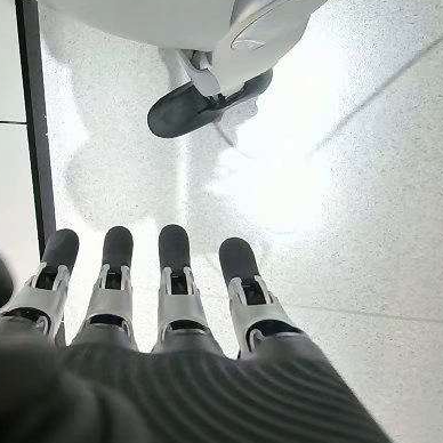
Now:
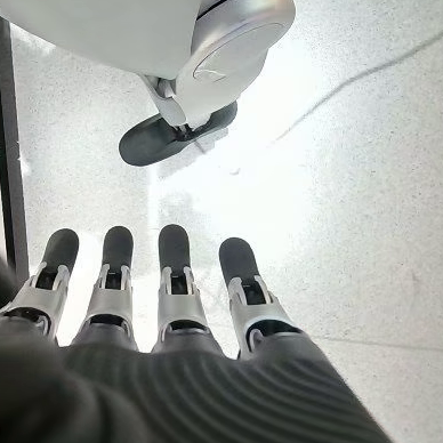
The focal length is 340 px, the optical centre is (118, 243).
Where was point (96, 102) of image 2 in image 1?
[124, 72]
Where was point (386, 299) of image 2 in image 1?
[427, 273]
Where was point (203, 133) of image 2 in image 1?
[236, 100]
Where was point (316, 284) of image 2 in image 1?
[353, 258]
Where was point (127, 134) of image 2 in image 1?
[156, 104]
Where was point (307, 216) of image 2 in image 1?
[345, 186]
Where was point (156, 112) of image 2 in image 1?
[188, 80]
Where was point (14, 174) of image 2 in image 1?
[42, 149]
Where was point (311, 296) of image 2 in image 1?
[346, 270]
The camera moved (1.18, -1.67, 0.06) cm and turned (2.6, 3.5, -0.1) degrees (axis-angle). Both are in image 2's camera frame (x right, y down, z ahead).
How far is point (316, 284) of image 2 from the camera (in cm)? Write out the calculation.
Same point in image 1: (353, 258)
Lens distortion: small
Without the rotation = (353, 258) rotated by (-2.6, -3.5, 0.1) degrees = (324, 273)
Parallax in y = 273 − 284 = -11 px
Pixels from centre = 273 − 243 = 30 px
Depth = (focal length × move down − pixels from centre × move ahead) ÷ parallax = (340 × (-1.67) − 30 × 0.06) ÷ (-11) = (-567.8 − 1.8) ÷ (-11) = -569.6 ÷ (-11) = 51.8 cm
